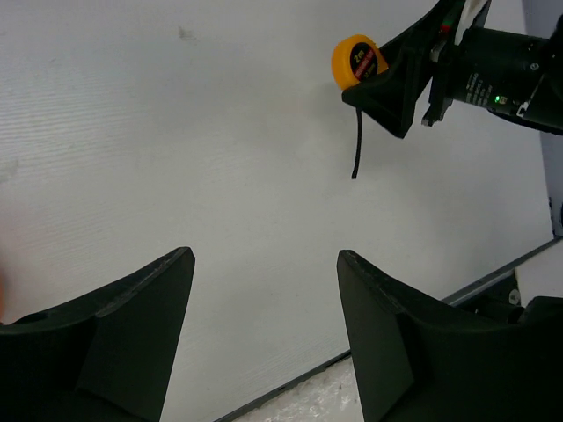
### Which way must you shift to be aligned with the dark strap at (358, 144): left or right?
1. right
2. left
1. right

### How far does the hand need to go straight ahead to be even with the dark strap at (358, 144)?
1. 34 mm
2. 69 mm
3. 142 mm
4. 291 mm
4. 291 mm

